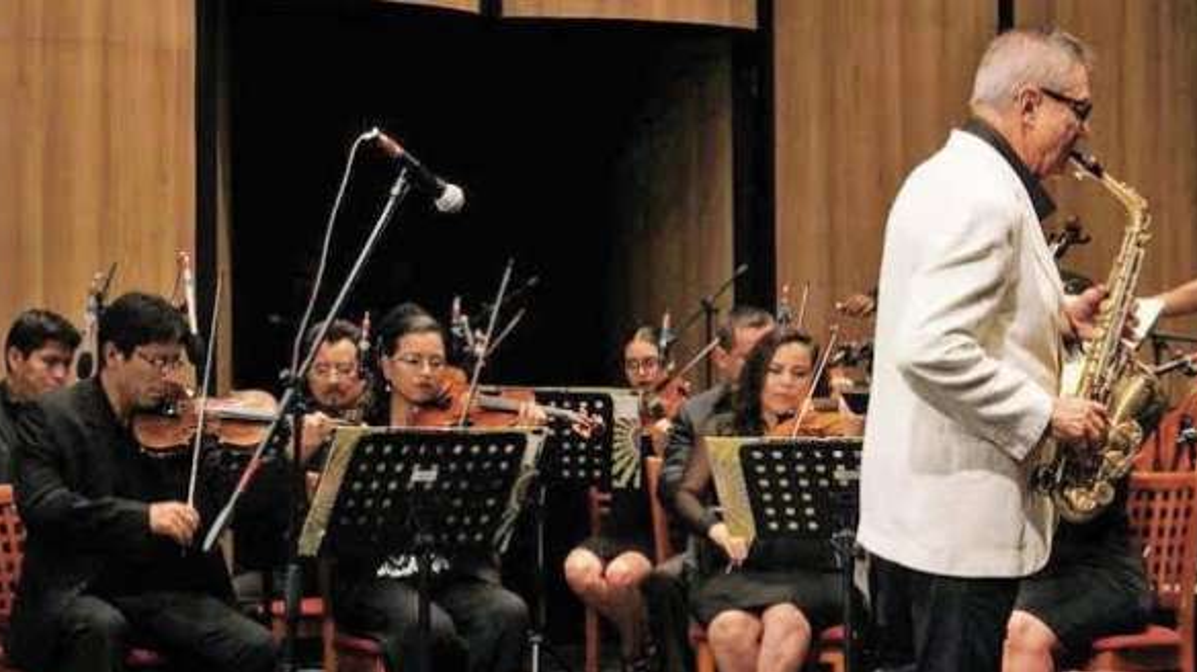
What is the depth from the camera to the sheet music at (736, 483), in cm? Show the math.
Edges: (750, 437), (746, 543)
True size across the view ≈ 29.2 cm
Size in pixels = √((750 − 746)² + (543 − 437)²) = 106 px
Focal length ≈ 2320 px
Distance from the camera = focal length × true size / size in pixels = 2320 × 29.2 / 106 = 639.1 cm
